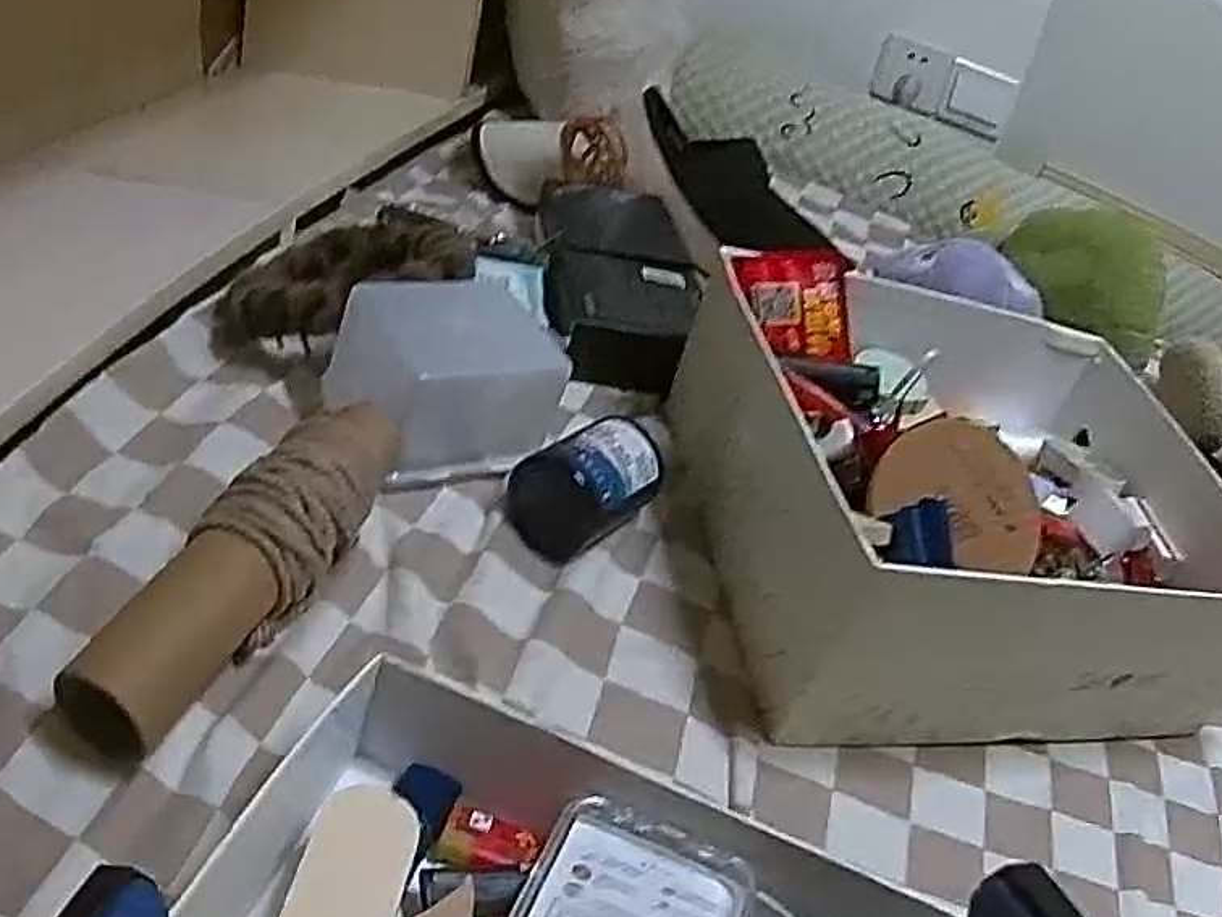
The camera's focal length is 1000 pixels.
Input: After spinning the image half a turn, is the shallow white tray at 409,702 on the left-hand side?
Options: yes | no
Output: no
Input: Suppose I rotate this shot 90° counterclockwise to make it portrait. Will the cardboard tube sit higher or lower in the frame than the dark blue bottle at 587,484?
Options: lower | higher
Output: lower
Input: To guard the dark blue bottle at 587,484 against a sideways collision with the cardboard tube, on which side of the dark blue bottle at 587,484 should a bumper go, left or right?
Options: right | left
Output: left
